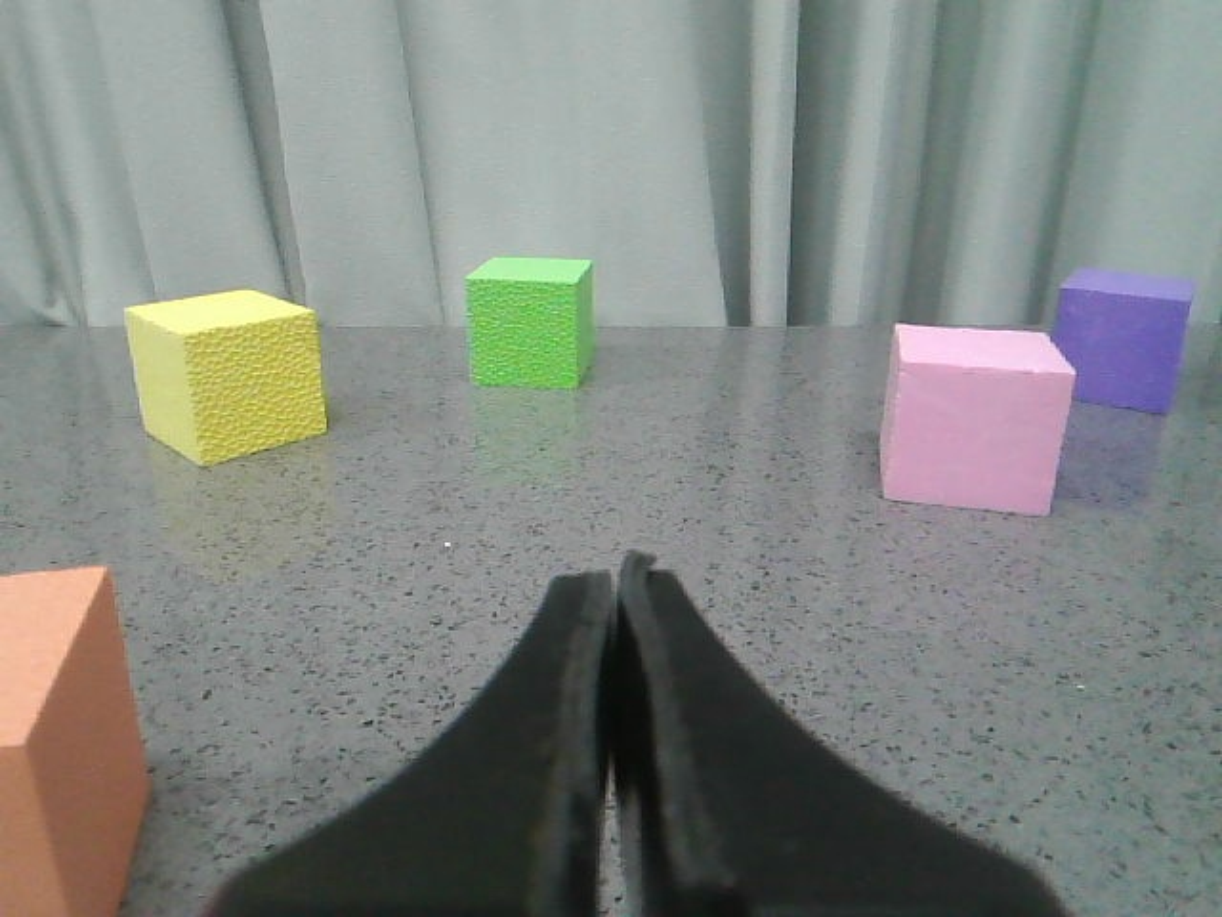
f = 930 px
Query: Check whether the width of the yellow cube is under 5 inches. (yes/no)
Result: yes
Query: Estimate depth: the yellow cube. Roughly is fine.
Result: I'd say 16 inches.
